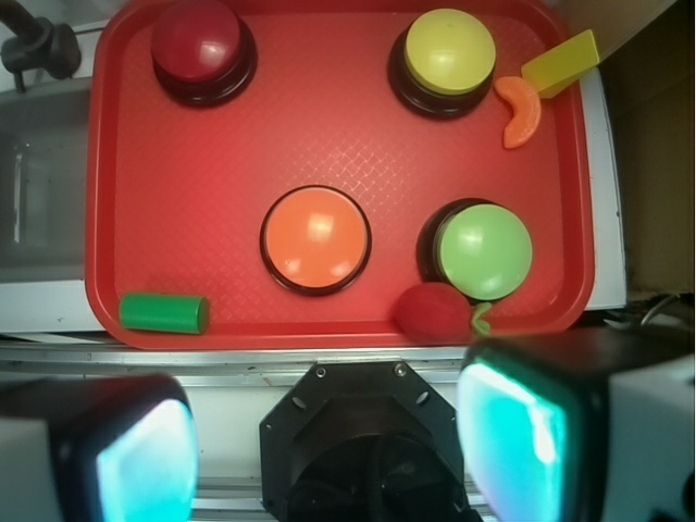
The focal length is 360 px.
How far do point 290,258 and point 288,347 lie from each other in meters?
0.071

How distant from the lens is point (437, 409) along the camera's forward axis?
260 millimetres

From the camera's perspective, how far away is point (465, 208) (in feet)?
0.868

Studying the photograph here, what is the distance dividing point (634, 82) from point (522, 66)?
10.0 cm

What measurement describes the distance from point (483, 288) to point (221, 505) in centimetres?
26.4

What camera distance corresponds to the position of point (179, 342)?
0.273 m

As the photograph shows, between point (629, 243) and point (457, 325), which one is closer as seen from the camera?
point (457, 325)

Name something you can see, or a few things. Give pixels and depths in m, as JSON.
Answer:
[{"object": "red tray", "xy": [326, 129], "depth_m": 0.290}, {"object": "orange button", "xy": [315, 236], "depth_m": 0.256}]

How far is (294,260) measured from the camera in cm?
25.6

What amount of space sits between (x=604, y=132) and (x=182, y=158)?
365mm

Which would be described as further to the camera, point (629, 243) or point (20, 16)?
point (629, 243)

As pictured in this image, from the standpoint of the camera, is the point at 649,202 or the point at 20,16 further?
the point at 649,202

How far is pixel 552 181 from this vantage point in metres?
0.294

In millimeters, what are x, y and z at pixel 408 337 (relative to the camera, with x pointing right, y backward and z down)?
(59, -274, 55)

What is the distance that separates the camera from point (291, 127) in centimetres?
29.0

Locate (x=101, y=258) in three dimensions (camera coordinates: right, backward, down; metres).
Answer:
(-0.181, -0.276, -0.006)

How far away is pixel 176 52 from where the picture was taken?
25.9 cm

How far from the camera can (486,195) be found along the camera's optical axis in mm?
291
